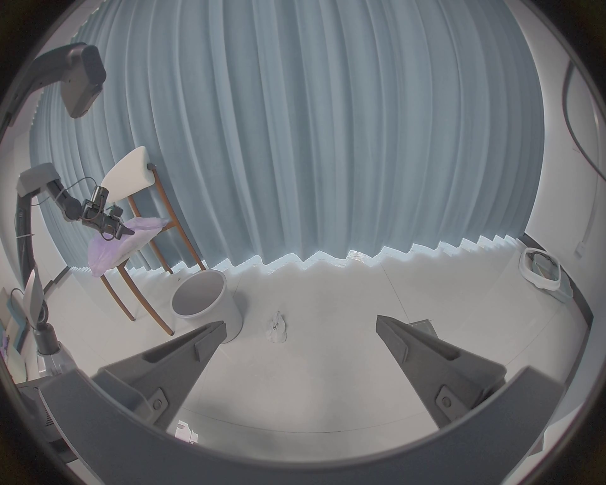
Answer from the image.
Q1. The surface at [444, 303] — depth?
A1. 57.0 centimetres

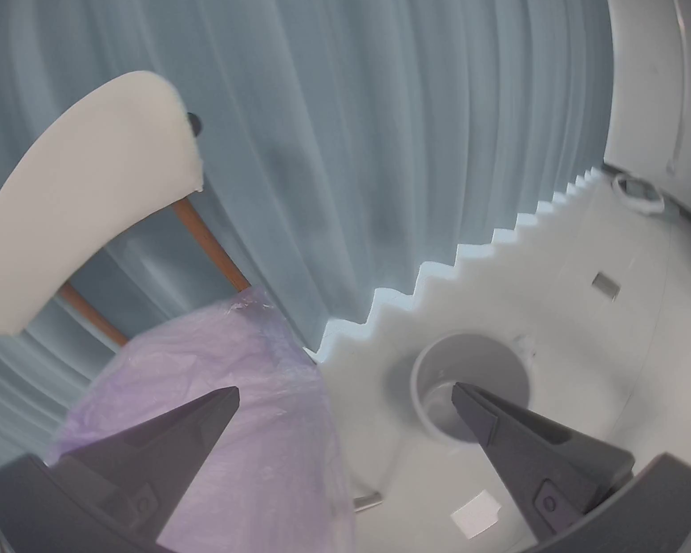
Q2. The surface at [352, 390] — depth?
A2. 63.4 centimetres

